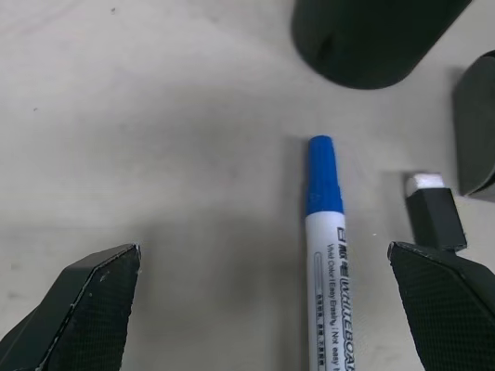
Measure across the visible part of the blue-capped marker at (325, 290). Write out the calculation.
Actual size ≈ 1.3 cm
Opposite edges: (308, 292), (349, 289)
Size in pixels = √((349 − 308)² + (292 − 289)²) = 41 px
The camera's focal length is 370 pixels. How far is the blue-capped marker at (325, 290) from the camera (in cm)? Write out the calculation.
Distance from the camera = focal length × actual size ÷ size in pixels = 370 × 1.3 ÷ 41 = 11.7 cm
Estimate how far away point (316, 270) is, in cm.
12.5
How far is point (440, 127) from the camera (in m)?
0.161
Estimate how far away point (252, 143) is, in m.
0.151
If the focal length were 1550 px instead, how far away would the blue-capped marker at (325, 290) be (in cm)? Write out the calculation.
Distance from the camera = focal length × actual size ÷ size in pixels = 1550 × 1.3 ÷ 41 = 49.1 cm
